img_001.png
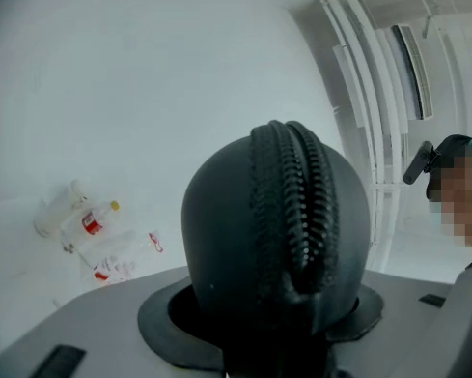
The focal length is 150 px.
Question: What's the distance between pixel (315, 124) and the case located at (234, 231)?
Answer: 123.1 centimeters

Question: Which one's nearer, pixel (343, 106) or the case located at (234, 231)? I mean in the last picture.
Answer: The case located at (234, 231)

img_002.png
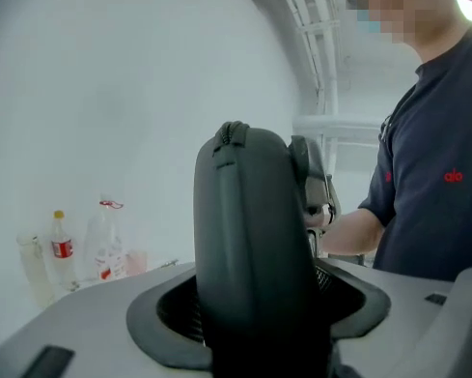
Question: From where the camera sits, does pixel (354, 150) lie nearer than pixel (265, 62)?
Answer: No

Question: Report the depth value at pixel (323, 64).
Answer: 129.5 centimeters

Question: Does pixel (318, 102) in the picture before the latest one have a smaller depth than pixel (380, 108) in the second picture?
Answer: Yes

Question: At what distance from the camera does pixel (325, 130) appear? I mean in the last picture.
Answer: 159.9 centimeters

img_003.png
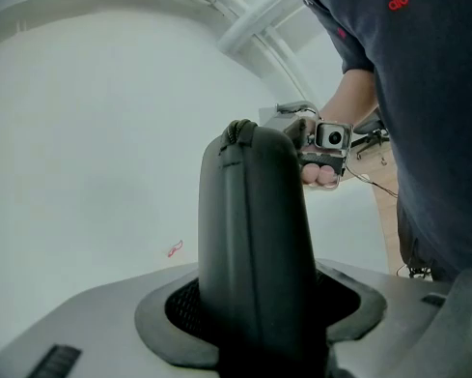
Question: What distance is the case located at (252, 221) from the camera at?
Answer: 6.3 centimeters

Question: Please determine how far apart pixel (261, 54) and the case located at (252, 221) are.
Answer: 220.7 centimeters

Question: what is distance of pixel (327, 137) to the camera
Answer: 16.4 centimeters

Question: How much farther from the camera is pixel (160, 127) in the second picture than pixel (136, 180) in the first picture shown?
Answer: 7.9 centimeters

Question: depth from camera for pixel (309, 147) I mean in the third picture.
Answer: 17.7 centimeters

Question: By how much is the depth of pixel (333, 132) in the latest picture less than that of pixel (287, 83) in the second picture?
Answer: 129.6 centimeters

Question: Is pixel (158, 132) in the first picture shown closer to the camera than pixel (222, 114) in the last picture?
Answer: Yes

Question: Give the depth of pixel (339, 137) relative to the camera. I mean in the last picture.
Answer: 15.6 centimeters

